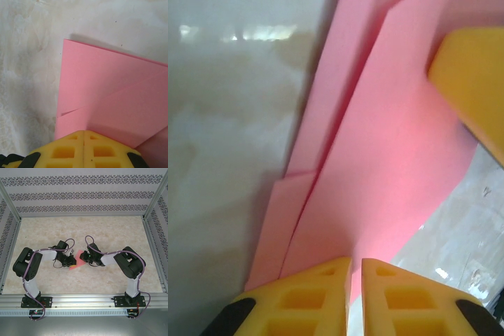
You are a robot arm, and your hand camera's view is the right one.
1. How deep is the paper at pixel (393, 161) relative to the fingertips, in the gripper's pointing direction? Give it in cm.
1.1 centimeters.
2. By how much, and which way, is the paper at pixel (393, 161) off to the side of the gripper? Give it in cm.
1.2 centimeters right.
